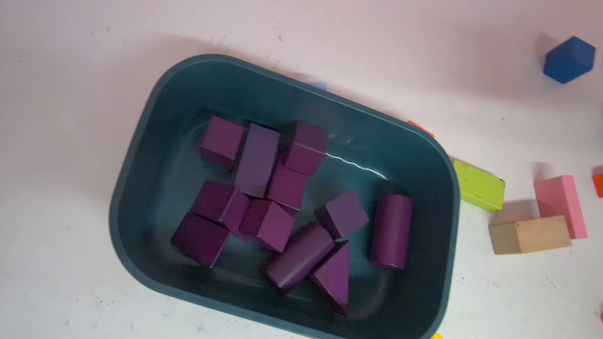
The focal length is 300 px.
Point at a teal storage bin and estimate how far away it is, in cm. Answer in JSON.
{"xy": [417, 175], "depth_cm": 26.7}
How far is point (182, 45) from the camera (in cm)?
29.1
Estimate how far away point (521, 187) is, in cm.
32.9
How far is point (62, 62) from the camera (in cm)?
26.9
